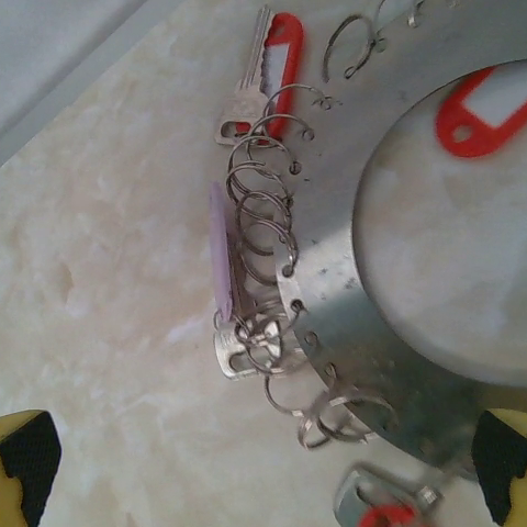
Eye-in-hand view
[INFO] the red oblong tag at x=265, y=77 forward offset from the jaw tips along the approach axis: 4.3 in
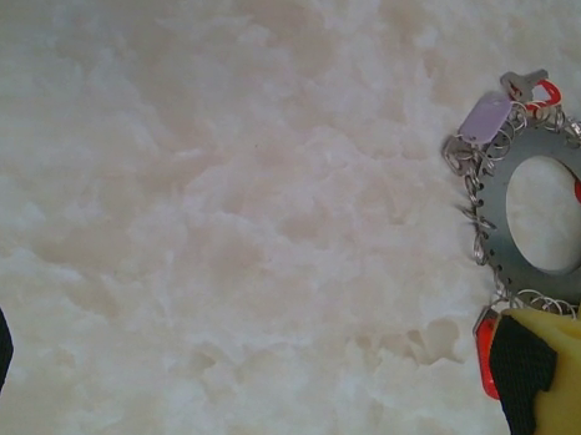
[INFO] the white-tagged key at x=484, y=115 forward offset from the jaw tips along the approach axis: 10.3 in
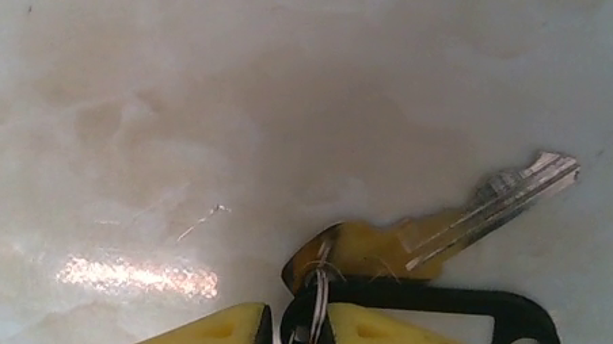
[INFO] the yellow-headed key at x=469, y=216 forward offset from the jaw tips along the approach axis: 0.2 in
